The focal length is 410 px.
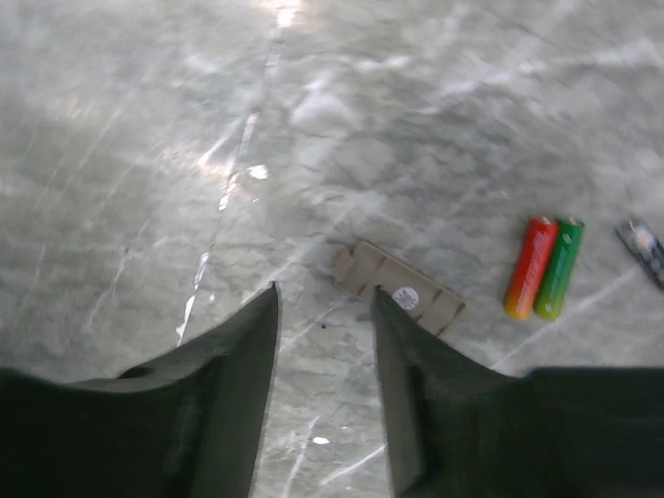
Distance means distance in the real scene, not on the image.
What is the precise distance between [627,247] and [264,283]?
154 millimetres

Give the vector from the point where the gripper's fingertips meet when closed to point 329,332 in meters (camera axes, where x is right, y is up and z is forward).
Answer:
(0.001, -0.021, 0.038)

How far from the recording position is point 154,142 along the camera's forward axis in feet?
0.514

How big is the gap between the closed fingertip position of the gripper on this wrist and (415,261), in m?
0.046

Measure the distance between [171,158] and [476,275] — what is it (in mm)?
134

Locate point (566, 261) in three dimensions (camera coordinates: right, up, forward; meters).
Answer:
(0.090, -0.006, 0.161)

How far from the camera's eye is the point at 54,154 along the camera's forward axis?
6.27 inches

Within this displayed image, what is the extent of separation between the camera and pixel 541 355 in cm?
18.9

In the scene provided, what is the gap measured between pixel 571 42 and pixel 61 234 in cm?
21.2

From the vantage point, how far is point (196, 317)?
0.186 metres

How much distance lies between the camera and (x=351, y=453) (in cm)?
21.6

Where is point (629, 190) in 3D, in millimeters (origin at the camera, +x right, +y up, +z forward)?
(114, 22, 159)

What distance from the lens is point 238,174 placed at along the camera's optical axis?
0.528 feet

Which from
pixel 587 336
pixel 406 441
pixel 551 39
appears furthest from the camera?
pixel 587 336

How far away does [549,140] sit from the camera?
0.502 feet

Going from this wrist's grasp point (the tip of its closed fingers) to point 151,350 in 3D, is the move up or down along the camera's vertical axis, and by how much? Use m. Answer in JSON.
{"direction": "down", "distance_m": 0.031}

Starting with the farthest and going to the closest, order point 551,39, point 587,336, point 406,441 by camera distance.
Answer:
point 587,336 > point 551,39 > point 406,441

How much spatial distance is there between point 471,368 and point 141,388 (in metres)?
0.056

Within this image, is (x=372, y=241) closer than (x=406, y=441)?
No

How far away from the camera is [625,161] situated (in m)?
0.155

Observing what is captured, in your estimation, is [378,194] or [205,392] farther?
[378,194]

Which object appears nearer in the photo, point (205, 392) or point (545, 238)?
point (205, 392)

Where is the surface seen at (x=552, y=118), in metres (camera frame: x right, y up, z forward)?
(0.079, 0.047, 0.150)

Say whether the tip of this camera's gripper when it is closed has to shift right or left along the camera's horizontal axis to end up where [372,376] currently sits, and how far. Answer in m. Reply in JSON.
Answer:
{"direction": "right", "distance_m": 0.021}

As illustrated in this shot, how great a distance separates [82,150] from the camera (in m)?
0.159

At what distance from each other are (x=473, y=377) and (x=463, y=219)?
4.13 inches

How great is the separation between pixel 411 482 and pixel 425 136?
0.118 m
